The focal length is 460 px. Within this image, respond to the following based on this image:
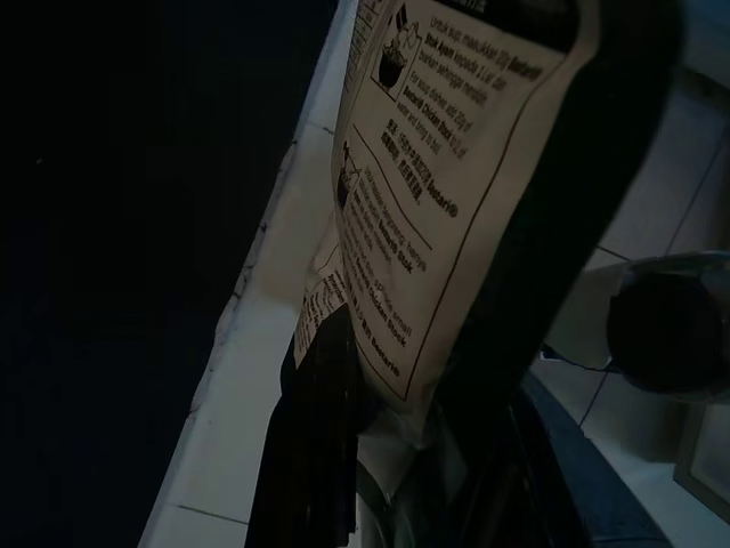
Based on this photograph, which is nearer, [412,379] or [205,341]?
[412,379]

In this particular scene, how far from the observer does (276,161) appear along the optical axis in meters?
0.55

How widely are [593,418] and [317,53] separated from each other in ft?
2.07

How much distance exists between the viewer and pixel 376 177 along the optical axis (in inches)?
2.81

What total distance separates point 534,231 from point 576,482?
0.116ft

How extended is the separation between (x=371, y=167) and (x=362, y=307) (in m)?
0.02

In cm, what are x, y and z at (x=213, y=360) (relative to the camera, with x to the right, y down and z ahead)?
(-19.6, 10.9, 58.7)

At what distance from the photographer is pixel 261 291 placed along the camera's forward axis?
582 millimetres

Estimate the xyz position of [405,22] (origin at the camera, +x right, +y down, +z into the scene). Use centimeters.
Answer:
(0.6, -3.9, 7.0)

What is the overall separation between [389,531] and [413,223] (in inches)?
2.22

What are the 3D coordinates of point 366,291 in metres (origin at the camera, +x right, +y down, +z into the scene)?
(0.000, 0.003, 0.072)

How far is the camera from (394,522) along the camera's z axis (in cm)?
8.0

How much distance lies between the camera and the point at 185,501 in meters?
0.63

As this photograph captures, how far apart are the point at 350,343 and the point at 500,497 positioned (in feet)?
0.10

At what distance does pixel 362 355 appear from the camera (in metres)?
0.07

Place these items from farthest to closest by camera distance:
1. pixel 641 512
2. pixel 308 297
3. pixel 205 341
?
1. pixel 205 341
2. pixel 308 297
3. pixel 641 512

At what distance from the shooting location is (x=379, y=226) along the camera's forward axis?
69mm

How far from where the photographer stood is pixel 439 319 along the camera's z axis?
0.194ft

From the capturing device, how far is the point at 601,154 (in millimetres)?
52

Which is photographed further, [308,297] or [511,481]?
[308,297]

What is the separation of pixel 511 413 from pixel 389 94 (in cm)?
5.2

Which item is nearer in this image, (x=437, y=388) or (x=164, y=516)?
(x=437, y=388)

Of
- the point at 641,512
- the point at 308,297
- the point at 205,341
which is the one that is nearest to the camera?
the point at 641,512
